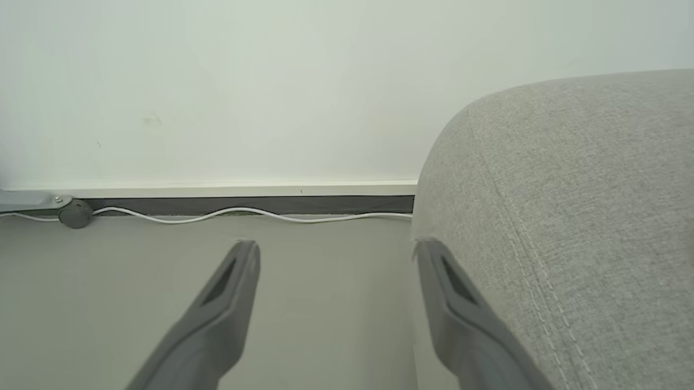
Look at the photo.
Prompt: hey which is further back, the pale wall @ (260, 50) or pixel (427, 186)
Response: The more distant is the pale wall @ (260, 50).

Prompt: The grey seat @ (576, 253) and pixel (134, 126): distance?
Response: Estimated: 71.9cm.

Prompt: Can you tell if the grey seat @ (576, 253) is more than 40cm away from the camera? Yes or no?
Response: No

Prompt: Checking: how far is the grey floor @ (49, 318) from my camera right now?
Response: Maybe 58.8cm.

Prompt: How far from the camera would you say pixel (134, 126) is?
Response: Depth: 69.9cm.

